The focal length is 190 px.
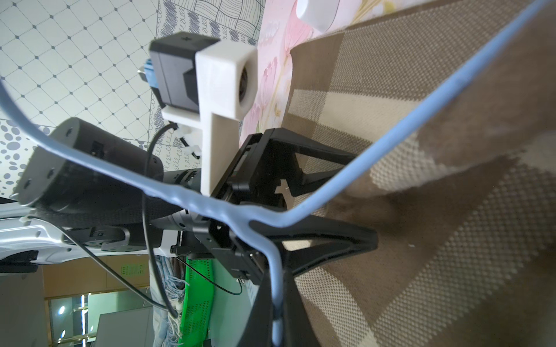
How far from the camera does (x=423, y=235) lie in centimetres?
11.6

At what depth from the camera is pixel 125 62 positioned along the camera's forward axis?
50.5 centimetres

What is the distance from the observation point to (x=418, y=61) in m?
0.129

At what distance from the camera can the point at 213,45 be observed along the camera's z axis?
95 millimetres

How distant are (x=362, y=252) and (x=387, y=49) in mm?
143

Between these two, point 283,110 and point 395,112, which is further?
point 283,110

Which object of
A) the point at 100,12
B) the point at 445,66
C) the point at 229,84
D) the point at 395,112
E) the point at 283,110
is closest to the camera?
the point at 229,84

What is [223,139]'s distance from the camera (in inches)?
4.93

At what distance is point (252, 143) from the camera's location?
17.3cm

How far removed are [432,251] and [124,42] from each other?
697 millimetres

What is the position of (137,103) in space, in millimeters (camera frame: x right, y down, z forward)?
(-387, -172, 545)

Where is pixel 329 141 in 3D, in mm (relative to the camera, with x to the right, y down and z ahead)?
(54, -27, 197)

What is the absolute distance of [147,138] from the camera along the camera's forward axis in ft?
1.910

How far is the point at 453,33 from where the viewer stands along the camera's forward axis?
113mm

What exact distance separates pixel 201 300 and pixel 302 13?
771 mm

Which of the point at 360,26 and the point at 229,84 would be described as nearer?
the point at 229,84

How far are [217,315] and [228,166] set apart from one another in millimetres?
684
